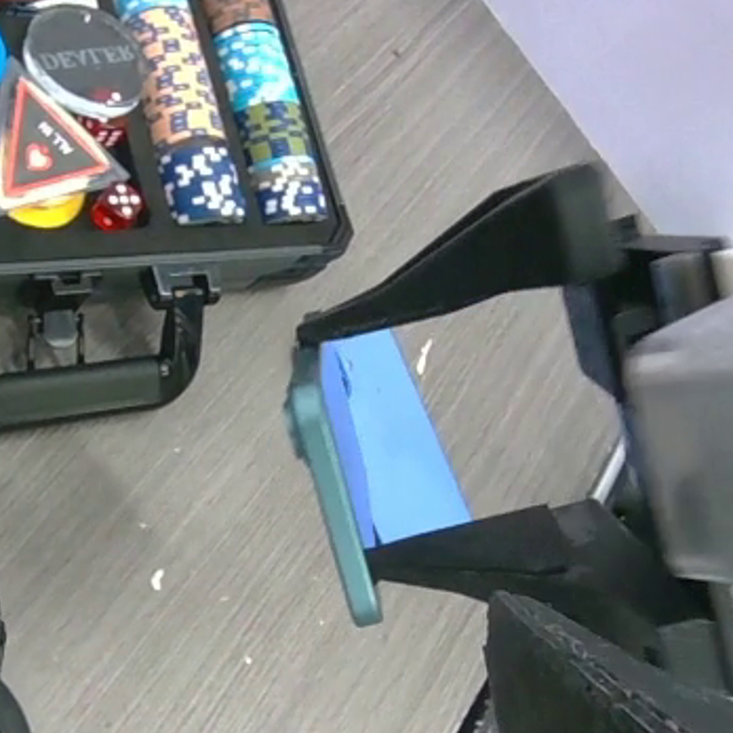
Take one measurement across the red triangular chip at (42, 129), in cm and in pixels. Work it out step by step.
Actual size ≈ 4.5 cm
Edge pixels: (29, 82), (58, 184)
Size in pixels = √((58 − 29)² + (184 − 82)²) = 106 px
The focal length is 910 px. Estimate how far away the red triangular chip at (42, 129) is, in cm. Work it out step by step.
Depth = focal length × actual size / size in pixels = 910 × 4.5 / 106 = 38.6 cm
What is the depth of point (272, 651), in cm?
47.2
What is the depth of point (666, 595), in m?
0.210
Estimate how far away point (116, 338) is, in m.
0.466
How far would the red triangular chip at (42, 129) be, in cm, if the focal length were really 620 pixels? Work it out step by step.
Depth = focal length × actual size / size in pixels = 620 × 4.5 / 106 = 26.3 cm
